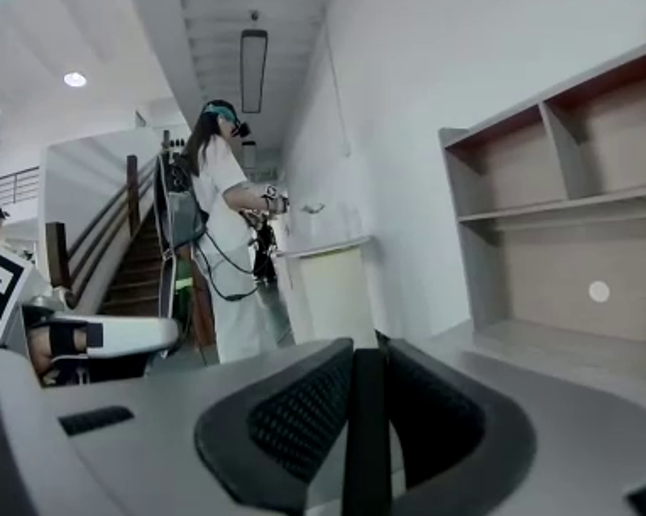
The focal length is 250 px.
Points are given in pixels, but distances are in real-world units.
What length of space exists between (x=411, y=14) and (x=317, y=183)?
1.848m

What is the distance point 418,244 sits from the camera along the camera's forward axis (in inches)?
42.11

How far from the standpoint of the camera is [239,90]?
2.564 meters

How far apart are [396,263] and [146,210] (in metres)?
4.867

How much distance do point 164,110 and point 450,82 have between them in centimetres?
656.5

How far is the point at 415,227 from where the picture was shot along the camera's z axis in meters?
1.064

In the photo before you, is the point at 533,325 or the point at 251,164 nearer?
the point at 533,325

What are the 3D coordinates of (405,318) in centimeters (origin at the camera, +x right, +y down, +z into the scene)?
(43.3, 33.8, 133.3)

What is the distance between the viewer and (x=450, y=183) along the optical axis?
2.047ft

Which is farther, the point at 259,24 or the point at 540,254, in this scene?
the point at 259,24

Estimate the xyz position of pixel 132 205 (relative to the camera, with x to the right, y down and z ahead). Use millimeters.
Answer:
(-3305, -788, 3974)

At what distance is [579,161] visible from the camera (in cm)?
34.9

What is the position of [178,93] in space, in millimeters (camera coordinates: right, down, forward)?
(-1567, -1615, 2213)

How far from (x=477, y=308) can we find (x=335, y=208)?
5.165 feet

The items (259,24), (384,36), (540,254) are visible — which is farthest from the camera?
(259,24)

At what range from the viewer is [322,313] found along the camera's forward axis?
3.841 feet

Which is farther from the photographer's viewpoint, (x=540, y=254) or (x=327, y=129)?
(x=327, y=129)

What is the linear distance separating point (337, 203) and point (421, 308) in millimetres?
1153

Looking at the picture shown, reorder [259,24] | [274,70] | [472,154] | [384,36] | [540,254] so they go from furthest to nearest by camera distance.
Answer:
[274,70] → [259,24] → [384,36] → [472,154] → [540,254]

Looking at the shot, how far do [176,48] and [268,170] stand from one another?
3.048 meters

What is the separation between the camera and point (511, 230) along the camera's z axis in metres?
0.591

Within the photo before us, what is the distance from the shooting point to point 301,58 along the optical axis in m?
2.134

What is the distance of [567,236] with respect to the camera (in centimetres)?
43.4
